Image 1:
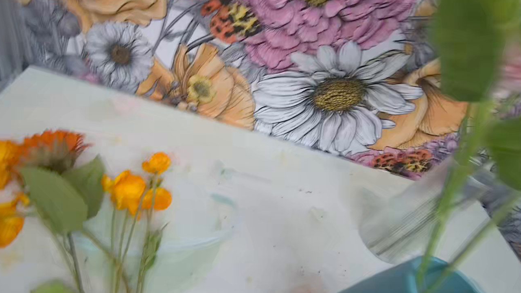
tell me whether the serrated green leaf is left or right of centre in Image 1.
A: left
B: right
A
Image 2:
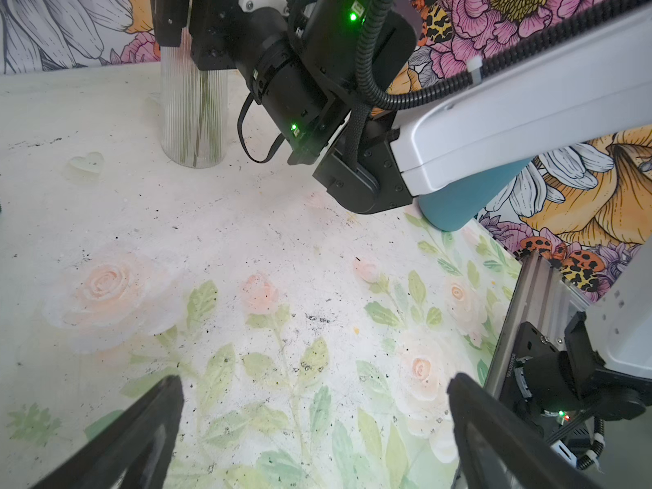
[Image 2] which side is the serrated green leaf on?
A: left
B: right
A
